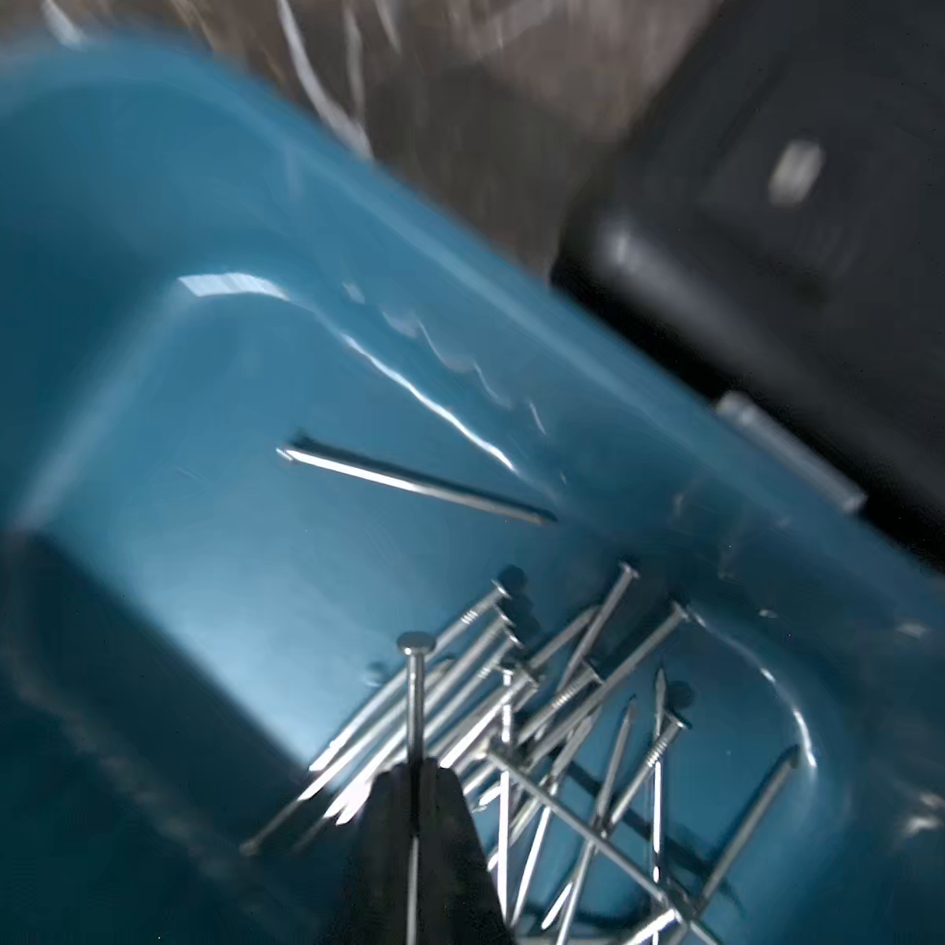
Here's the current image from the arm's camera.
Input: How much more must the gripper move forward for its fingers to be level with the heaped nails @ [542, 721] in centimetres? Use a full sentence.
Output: Along where the gripper points, the separation between its tips and the heaped nails @ [542, 721] is 3.6 centimetres.
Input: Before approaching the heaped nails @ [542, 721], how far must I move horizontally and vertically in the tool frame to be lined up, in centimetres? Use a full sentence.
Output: Aligning the claw with the heaped nails @ [542, 721] in gripper coordinates takes 3.4 centimetres right and 2.6 centimetres down.
